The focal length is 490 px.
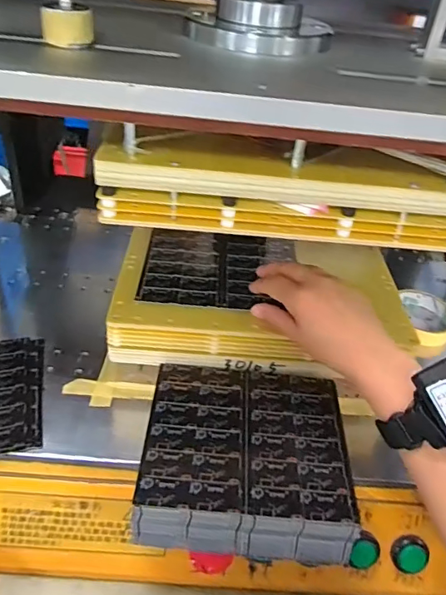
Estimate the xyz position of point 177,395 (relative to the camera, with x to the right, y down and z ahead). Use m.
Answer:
(-0.040, 0.087, 0.432)

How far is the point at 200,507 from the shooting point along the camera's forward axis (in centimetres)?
35.5

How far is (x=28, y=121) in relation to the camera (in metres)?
0.67

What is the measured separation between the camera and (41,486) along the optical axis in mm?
409

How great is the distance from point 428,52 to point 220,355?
1.094 ft

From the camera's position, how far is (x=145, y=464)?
379mm

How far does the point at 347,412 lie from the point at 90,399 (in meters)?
0.26

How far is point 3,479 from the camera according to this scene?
1.343 ft

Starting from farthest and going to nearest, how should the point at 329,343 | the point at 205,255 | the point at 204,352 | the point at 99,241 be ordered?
the point at 99,241 → the point at 205,255 → the point at 204,352 → the point at 329,343

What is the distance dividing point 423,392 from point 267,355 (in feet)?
0.53

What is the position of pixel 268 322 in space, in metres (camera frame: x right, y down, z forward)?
(0.042, 0.023, 0.451)

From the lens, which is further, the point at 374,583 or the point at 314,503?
the point at 374,583

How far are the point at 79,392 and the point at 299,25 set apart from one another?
0.40 metres

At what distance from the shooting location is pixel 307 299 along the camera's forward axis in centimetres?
40.6

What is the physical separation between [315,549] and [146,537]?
0.13 meters

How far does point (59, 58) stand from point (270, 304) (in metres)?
0.27

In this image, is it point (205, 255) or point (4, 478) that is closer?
point (4, 478)

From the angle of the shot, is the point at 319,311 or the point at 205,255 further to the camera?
the point at 205,255

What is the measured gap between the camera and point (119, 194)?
370 millimetres

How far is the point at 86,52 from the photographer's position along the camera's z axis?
14.06 inches

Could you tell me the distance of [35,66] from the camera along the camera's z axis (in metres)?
0.36

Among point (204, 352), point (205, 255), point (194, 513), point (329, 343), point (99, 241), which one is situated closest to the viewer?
point (194, 513)

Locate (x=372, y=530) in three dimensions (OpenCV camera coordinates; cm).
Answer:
(12.8, 20.0, 41.8)
